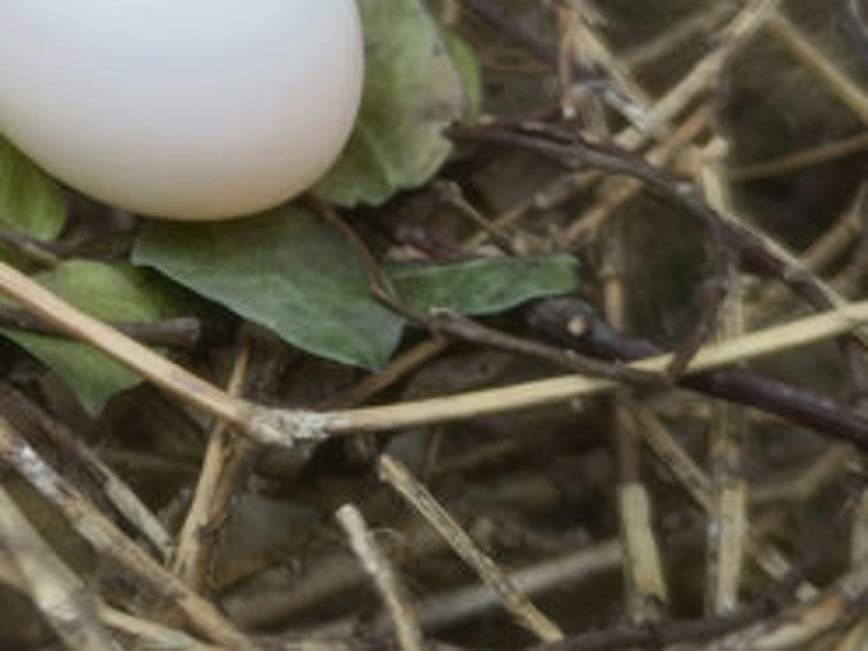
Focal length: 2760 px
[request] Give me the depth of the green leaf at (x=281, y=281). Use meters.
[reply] The green leaf at (x=281, y=281) sits about 0.210 meters away.
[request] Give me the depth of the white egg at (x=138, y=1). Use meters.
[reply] The white egg at (x=138, y=1) sits about 0.202 meters away.
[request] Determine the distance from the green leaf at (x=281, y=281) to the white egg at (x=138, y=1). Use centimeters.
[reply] I'd say 2.5 centimeters.
